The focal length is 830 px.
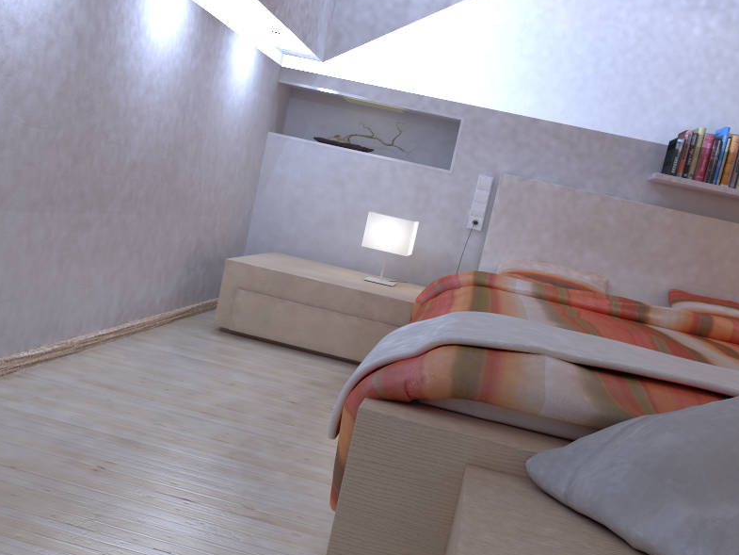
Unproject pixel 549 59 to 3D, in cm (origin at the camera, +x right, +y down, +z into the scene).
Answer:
(93, -112, 436)

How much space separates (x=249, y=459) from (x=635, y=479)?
115 cm

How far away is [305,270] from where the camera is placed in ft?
12.9

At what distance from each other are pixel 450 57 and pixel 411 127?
1.64 ft

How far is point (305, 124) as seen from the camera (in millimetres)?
4868

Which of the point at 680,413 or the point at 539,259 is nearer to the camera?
the point at 680,413

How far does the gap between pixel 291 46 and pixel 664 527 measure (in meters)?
3.49

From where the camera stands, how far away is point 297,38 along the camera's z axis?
394cm

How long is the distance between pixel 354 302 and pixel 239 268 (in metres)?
0.53

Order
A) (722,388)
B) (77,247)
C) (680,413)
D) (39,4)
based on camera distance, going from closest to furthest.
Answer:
(680,413) < (722,388) < (39,4) < (77,247)

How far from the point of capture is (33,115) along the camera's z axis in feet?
7.63

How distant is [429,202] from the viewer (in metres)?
4.49

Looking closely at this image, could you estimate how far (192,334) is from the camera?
3.54 meters

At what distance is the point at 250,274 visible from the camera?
3.69m

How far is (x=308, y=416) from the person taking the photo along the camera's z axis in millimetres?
2696

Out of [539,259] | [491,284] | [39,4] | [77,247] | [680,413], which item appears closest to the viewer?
[680,413]

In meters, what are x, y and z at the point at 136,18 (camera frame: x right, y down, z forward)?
(-0.77, -0.86, 2.79)

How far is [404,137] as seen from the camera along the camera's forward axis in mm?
4789

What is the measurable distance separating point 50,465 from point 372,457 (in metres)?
0.80

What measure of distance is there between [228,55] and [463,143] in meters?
1.36

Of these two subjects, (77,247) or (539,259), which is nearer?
(77,247)

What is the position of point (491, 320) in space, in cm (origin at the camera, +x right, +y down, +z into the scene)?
(29, 10, 198)
